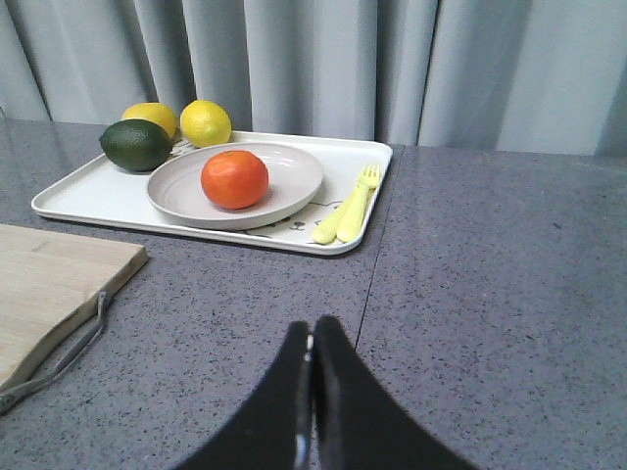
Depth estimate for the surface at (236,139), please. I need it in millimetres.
Its depth is about 710 mm.
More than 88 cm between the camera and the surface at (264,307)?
no
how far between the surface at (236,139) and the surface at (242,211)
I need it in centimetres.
Roughly 21.4 cm.
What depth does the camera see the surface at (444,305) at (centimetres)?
The depth is 39.3 cm.
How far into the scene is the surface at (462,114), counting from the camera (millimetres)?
That's 666 mm.
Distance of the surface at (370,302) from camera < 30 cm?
no
